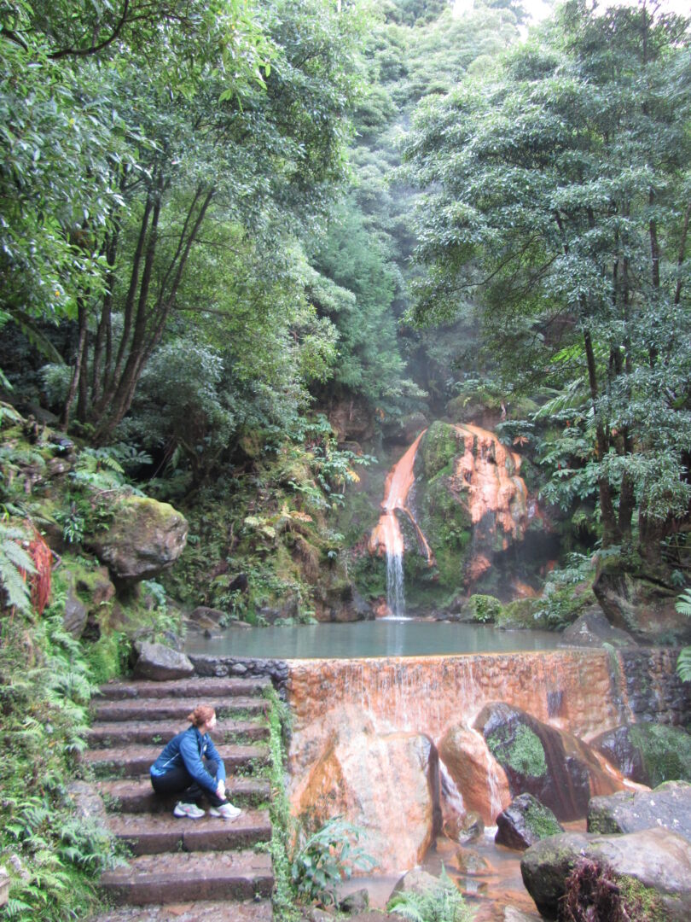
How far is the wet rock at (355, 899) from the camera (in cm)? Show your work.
Endpoints: (339, 909), (368, 896)
Actual size ≈ 24.9 cm
Size in the image = sqrt((368 - 339)^2 + (909 - 896)^2) = 32 px
Focal length ≈ 600 px
Distance from the camera = focal length * actual size / size in the image = 600 * 24.9 / 32 = 466.9 cm
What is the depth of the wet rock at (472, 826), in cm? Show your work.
Endpoints: (470, 811), (470, 842)
Actual size ≈ 33.7 cm
Size in the image = 842 - 811 = 31 px
Distance from the camera = focal length * actual size / size in the image = 600 * 33.7 / 31 = 652.3 cm
